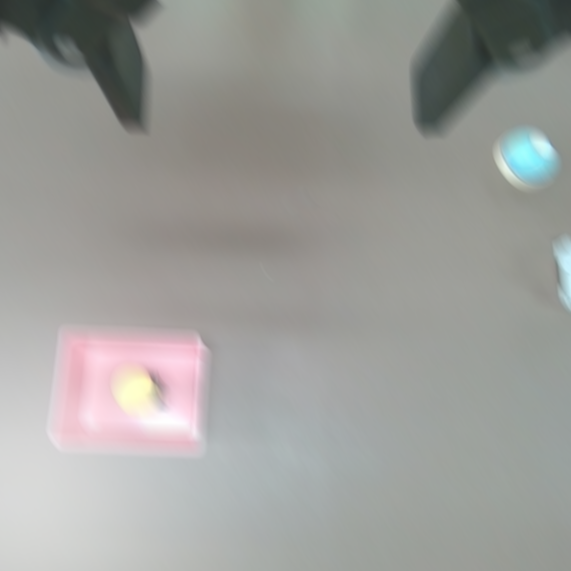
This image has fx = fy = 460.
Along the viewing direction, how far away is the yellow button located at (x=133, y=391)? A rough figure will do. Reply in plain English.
Maybe 442 mm.
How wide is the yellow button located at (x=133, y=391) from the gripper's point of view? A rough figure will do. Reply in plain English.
It measures about 40 mm.
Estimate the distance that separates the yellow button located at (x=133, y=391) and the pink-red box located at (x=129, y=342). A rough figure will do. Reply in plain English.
75 mm or so.
